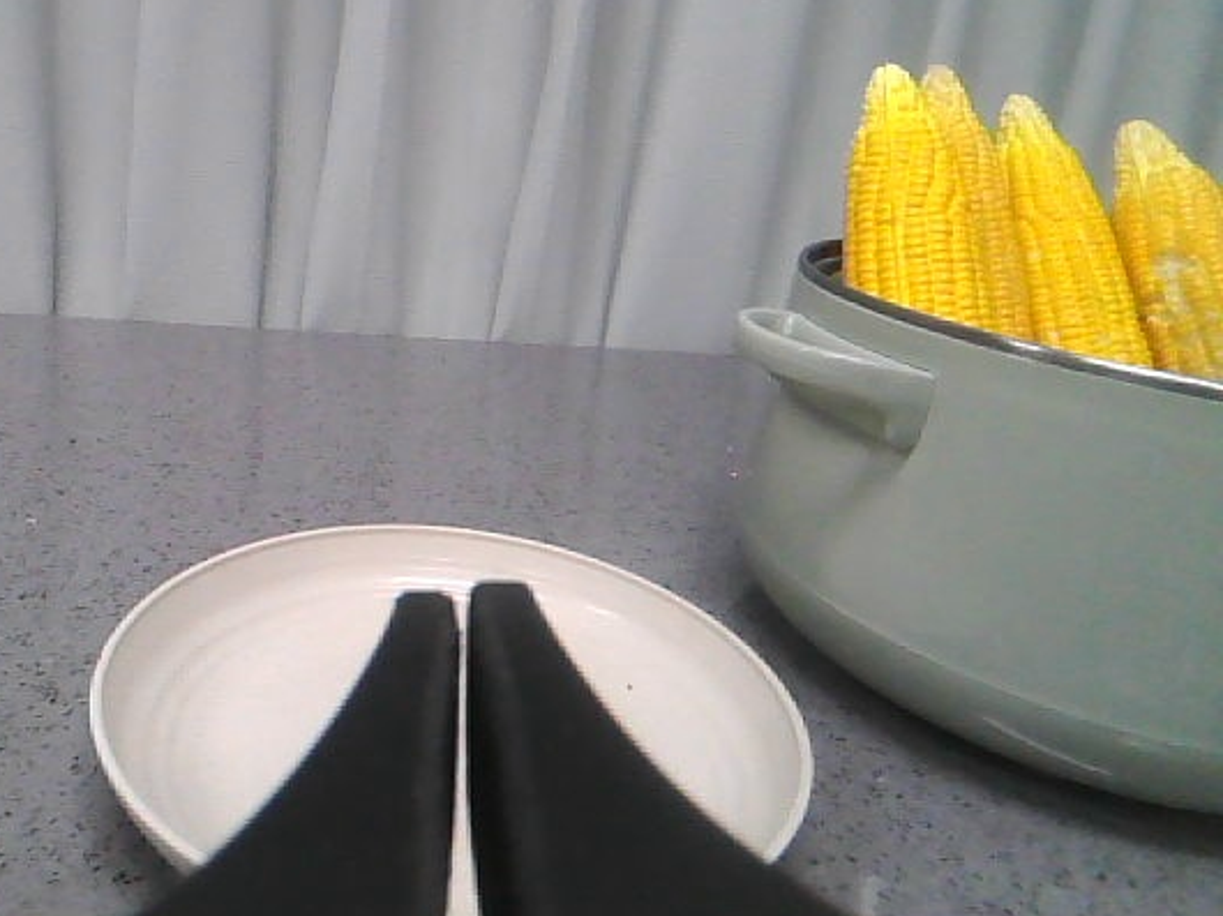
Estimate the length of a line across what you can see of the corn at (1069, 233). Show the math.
Physical size ≈ 3.6 cm
Edges: (1022, 248), (1108, 222)
Apparent size = sqrt((1108 - 1022)^2 + (248 - 222)^2) = 90 px
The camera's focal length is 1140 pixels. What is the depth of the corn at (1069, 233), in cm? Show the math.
Distance = focal length * physical size / apparent size = 1140 * 3.6 / 90 = 45.6 cm
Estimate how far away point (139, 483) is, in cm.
50.2
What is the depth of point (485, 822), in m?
0.09
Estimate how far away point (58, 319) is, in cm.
73.1
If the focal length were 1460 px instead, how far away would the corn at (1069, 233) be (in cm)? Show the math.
Distance = focal length * physical size / apparent size = 1460 * 3.6 / 90 = 58.4 cm
